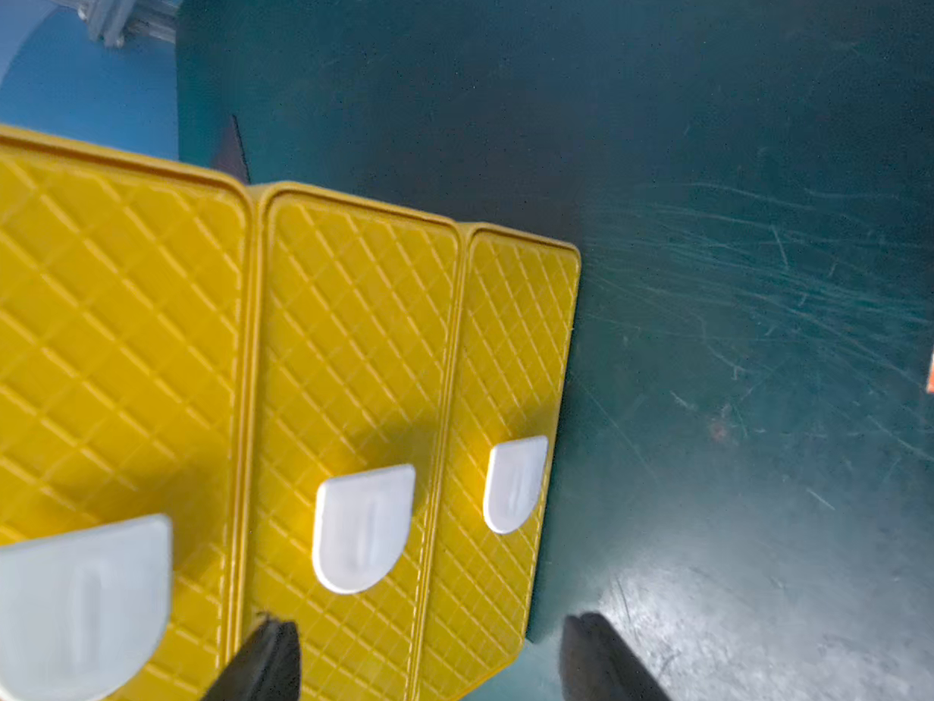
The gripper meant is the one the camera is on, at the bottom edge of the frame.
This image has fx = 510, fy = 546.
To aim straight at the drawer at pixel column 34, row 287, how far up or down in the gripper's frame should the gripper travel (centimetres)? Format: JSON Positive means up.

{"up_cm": 5.5}

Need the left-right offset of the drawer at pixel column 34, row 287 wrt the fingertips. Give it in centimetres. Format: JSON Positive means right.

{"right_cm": -8.2}

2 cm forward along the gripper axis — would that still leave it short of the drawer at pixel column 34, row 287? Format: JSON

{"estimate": true}

